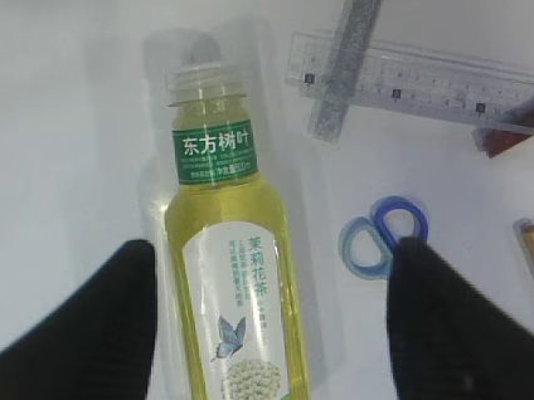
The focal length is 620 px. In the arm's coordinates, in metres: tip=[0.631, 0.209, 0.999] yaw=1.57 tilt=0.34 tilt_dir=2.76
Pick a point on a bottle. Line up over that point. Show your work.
Bottle: at (226, 215)
Spot straight below the gripper: (218, 166)
Error right in the image ≈ 0.004 m
Error up in the image ≈ -0.022 m
Image right, in the arm's axes = (cos(yaw), sin(yaw)) = (cos(1.57), sin(1.57)) = (0.001, 1.000)
Image up, in the arm's axes = (-sin(yaw), cos(yaw)) = (-1.000, 0.001)
Move = error right · image right + error up · image up = 0.004 · (0.001, 1.000) + (-0.022) · (-1.000, 0.001) = (0.022, 0.004) m
New position = tip + move = (0.631, 0.209) + (0.022, 0.004) = (0.653, 0.213) m
Distance to move = √(0.022² + 0.004²) = 0.022 m
Lined up before the move (within 0.02 m)? 0.022 ≥ 0.02, so no
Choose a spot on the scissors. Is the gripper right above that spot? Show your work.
Scissors: at (377, 227)
Spot straight below the gripper: (218, 166)
Error right in the image ≈ 0.095 m
Error up in the image ≈ -0.042 m
Image right, in the arm's axes = (cos(yaw), sin(yaw)) = (cos(1.57), sin(1.57)) = (0.001, 1.000)
Image up, in the arm's axes = (-sin(yaw), cos(yaw)) = (-1.000, 0.001)
Move = error right · image right + error up · image up = 0.095 · (0.001, 1.000) + (-0.042) · (-1.000, 0.001) = (0.042, 0.095) m
New position = tip + move = (0.631, 0.209) + (0.042, 0.095) = (0.673, 0.304) m
Distance to move = √(0.042² + 0.095²) = 0.104 m
Lined up (within 0.02 m)? 0.104 ≥ 0.02, so no
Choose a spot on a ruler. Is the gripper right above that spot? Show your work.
Ruler: at (409, 79)
Spot straight below the gripper: (218, 166)
Error right in the image ≈ 0.113 m
Error up in the image ≈ 0.043 m
Image right, in the arm's axes = (cos(yaw), sin(yaw)) = (cos(1.57), sin(1.57)) = (0.001, 1.000)
Image up, in the arm's axes = (-sin(yaw), cos(yaw)) = (-1.000, 0.001)
Move = error right · image right + error up · image up = 0.113 · (0.001, 1.000) + 0.043 · (-1.000, 0.001) = (-0.043, 0.113) m
New position = tip + move = (0.631, 0.209) + (-0.043, 0.113) = (0.588, 0.322) m
Distance to move = √((-0.043)² + 0.113²) = 0.121 m
Lined up (within 0.02 m)? 0.121 ≥ 0.02, so no
